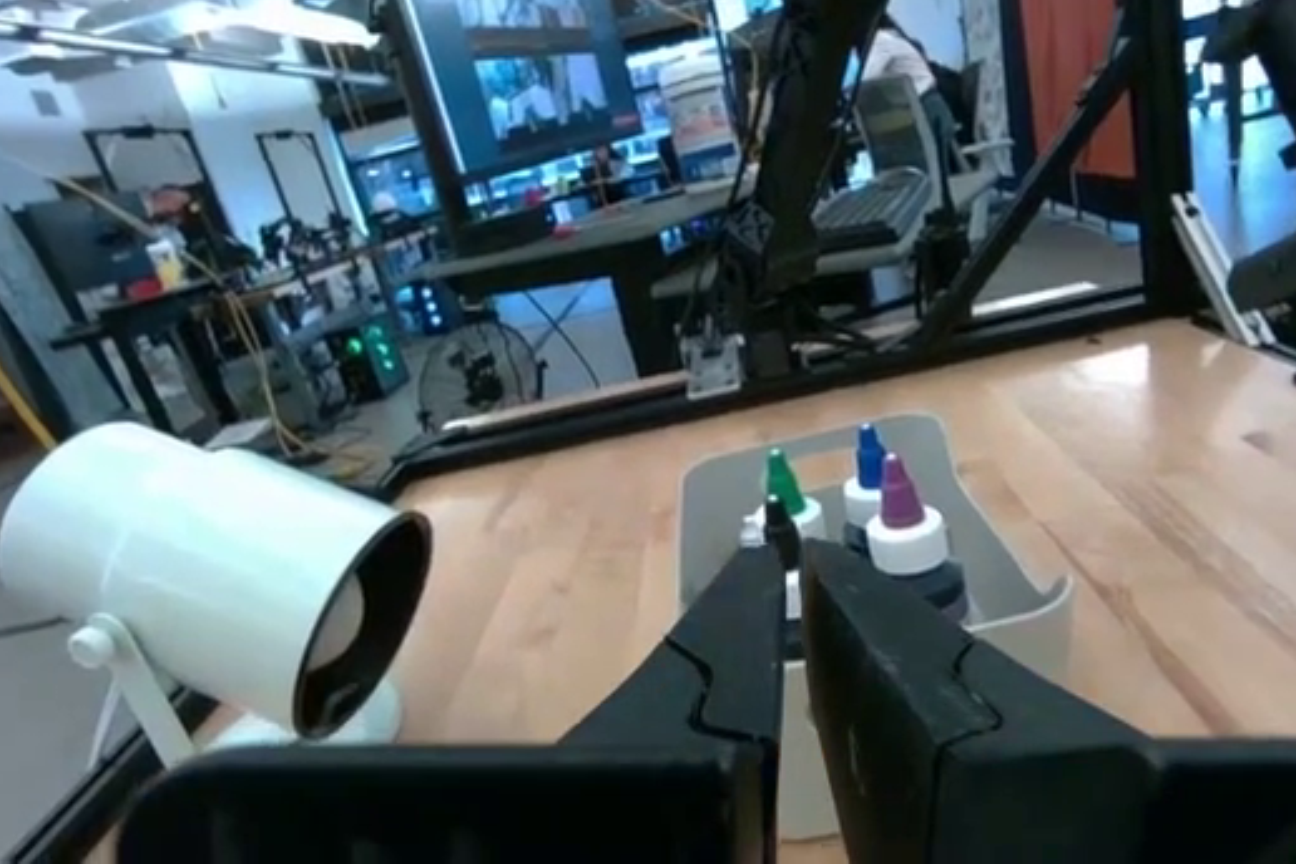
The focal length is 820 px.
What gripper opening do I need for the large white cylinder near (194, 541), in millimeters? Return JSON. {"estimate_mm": 97}
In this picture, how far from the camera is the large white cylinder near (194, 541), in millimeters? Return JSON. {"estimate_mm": 341}
